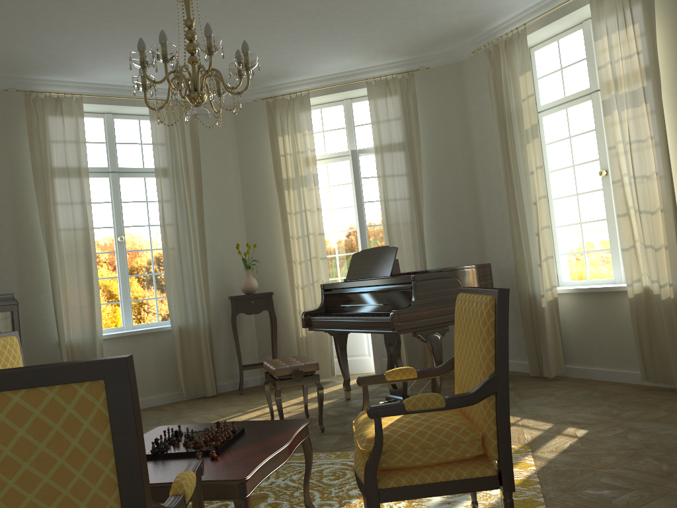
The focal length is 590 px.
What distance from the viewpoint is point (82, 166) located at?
244 inches

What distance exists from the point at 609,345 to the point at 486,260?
165cm

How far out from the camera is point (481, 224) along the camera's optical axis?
657 centimetres

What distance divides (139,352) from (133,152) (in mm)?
2358

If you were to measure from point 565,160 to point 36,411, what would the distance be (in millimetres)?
5723

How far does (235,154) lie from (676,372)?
207 inches

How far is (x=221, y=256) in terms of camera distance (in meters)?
7.09

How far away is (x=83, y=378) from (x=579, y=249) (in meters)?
5.55

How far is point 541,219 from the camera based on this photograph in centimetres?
565

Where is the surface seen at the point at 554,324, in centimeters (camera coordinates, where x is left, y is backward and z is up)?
(-206, -559, -67)

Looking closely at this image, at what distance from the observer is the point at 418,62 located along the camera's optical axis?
6.74 m

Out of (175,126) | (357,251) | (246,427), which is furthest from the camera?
(357,251)

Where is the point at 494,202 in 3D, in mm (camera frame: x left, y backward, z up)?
(-1702, -6382, 565)

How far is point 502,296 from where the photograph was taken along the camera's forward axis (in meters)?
2.28

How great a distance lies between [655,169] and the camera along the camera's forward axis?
4.66m

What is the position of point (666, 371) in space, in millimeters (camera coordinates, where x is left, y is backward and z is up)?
(-2686, -4807, -962)

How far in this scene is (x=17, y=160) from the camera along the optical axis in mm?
6054

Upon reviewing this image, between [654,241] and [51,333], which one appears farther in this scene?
[51,333]

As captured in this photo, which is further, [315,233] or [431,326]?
[315,233]

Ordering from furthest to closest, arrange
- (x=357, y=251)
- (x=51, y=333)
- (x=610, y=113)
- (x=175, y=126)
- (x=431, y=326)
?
(x=357, y=251) > (x=175, y=126) > (x=51, y=333) > (x=610, y=113) > (x=431, y=326)

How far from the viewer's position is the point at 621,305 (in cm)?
520

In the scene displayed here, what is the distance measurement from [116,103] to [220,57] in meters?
1.43

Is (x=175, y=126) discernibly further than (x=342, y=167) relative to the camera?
No
